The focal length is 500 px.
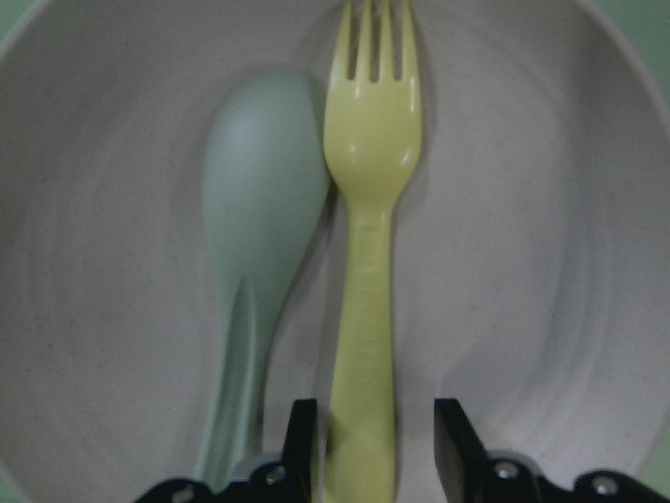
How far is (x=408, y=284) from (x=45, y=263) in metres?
0.111

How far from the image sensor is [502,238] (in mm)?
149

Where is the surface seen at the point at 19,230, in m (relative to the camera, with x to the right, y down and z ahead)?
(-0.092, -0.006, 0.145)

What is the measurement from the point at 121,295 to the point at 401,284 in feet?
0.284

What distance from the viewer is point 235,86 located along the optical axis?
143 mm

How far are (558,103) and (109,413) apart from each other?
16.3 cm

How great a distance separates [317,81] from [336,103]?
15mm

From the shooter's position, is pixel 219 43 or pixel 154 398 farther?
pixel 154 398

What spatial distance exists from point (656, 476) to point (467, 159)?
0.412 ft

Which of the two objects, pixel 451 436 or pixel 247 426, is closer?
pixel 451 436

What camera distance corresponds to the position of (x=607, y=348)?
0.479ft

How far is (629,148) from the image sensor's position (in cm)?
12.8

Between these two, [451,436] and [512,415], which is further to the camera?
[512,415]

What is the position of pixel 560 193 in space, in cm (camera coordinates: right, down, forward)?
(6.7, -1.7, 14.7)

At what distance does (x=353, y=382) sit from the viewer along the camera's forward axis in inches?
5.77

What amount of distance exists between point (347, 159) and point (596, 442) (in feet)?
0.356

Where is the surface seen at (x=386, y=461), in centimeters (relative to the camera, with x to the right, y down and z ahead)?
(1.6, 6.4, 15.1)

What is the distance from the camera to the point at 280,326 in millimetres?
154

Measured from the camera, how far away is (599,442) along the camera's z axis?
0.143m

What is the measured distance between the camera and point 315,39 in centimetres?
14.0

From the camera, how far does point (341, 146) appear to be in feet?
0.435
